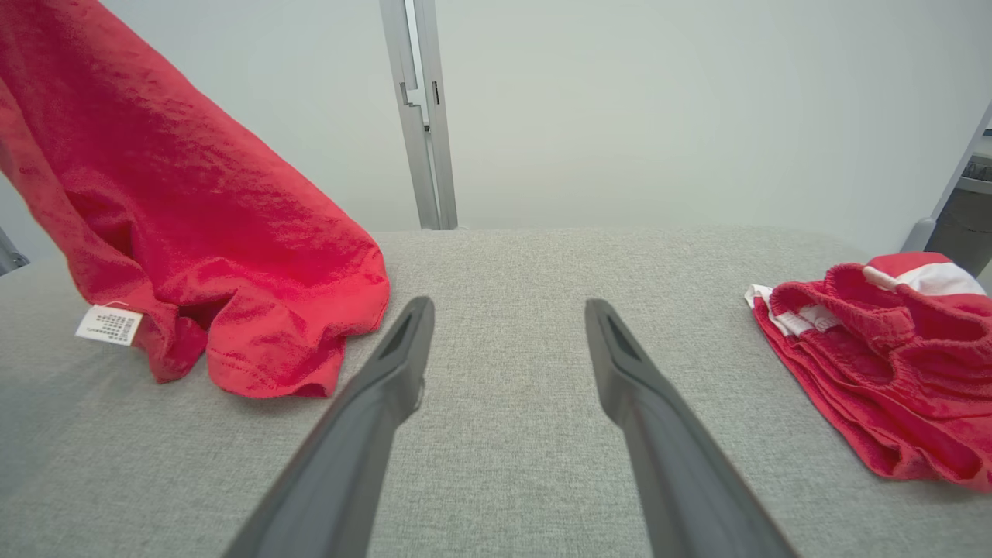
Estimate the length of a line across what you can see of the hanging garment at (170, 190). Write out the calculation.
Real size ≈ 14.2 cm
Edges: (82, 295), (232, 118)
Size in pixels = sqrt((232 - 82)^2 + (295 - 118)^2) = 232 px
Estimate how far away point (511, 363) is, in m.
0.253
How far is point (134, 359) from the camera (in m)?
0.273
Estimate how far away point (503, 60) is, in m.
0.613
